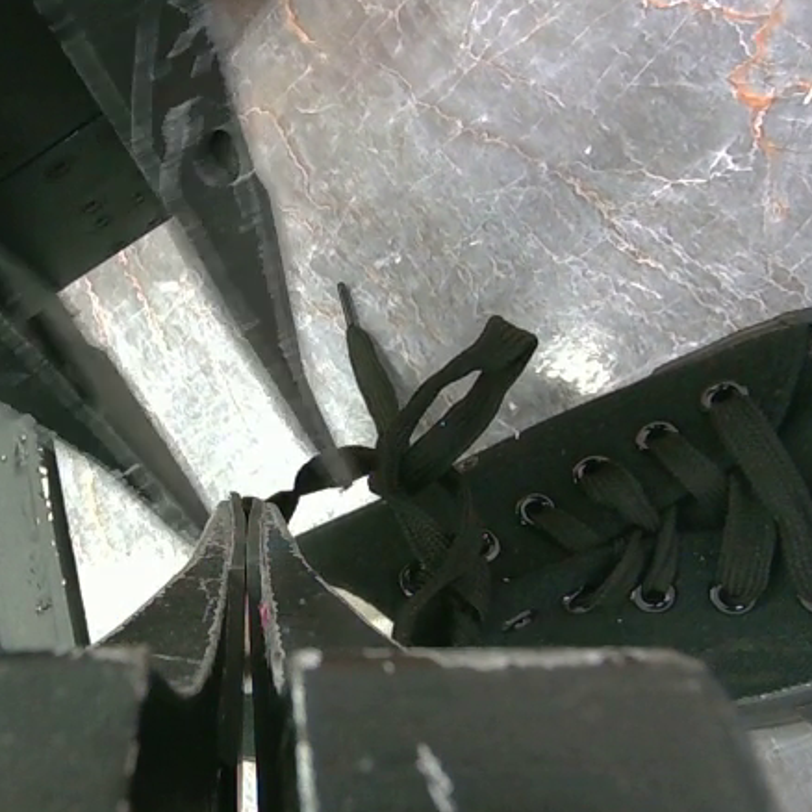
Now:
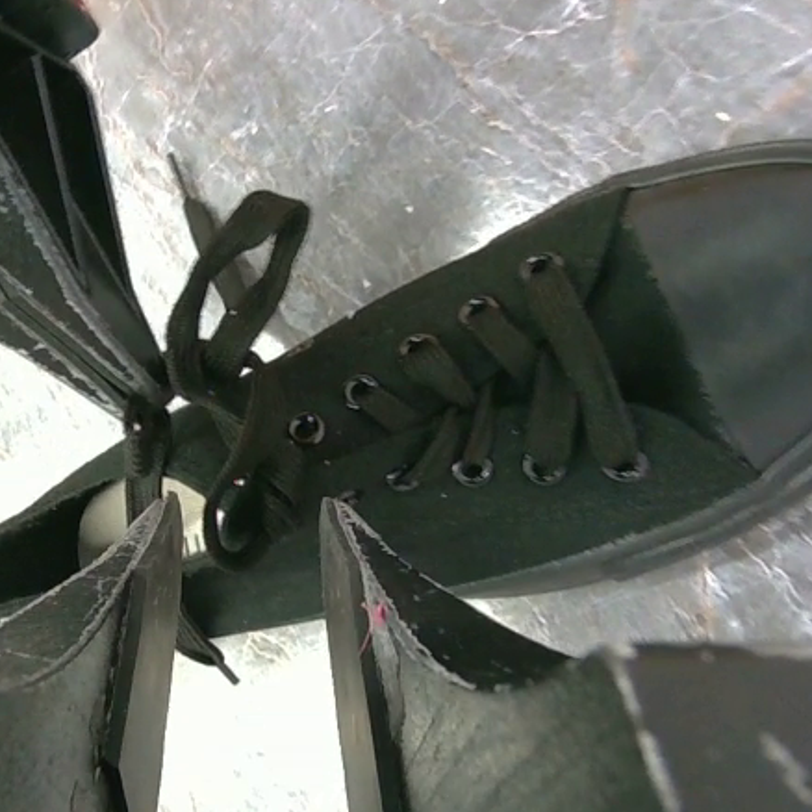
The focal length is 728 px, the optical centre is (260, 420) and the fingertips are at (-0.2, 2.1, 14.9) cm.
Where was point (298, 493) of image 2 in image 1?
[487, 610]
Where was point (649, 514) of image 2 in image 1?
out of view
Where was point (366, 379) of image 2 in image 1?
[540, 498]
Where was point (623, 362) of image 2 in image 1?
out of view
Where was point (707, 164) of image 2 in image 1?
out of view
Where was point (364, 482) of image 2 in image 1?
[542, 602]
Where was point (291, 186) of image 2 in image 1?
[435, 312]
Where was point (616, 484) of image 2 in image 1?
out of view
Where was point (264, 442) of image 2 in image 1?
[466, 555]
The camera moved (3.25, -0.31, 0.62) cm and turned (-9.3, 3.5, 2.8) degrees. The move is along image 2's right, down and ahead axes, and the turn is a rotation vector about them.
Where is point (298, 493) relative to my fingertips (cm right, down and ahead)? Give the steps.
In image 1: (487, 610)
Lens distortion: small
Without the rotation = (487, 610) rotated by (9.3, -3.5, -2.8) degrees = (439, 476)
Disparity in x = 439 - 298 = 141 px
Pixels from centre = 439 - 260 = 179 px
Depth = (focal length * move right - pixels from centre * move ahead) / disparity = (728 * 3.25 - 179 * 0.62) / 141 = (2366 - 110.98) / 141 = 2255.02 / 141 = 16.0 cm
Right of the camera = (x - centre x) * depth / focal length = (298 - 260) * 16.0 / 728 = 0.8 cm
Down from the camera = (y - centre y) * depth / focal length = (493 - 420) * 16.0 / 728 = 1.6 cm
From the fingertips = (right, down, depth) - fingertips = (0.8, 1.6, 16.0) - (-0.2, 2.1, 14.9) = (1.0, -0.5, 1.1) cm
Would the fingertips close on that exact spot? maybe
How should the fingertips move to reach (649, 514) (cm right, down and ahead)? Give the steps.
In image 1: out of view, so can't triangulate
Estimated depth ≈ 15.8 cm
Right of the camera = (x - centre x) * depth / focal length = (649 - 260) * 15.8 / 728 = 8.4 cm
Down from the camera = (y - centre y) * depth / focal length = (514 - 420) * 15.8 / 728 = 2.0 cm
From the fingertips = (right, down, depth) - fingertips = (8.4, 2.0, 15.8) - (-0.2, 2.1, 14.9) = (8.6, -0.1, 0.9) cm
Would the fingertips close on that exact spot? no
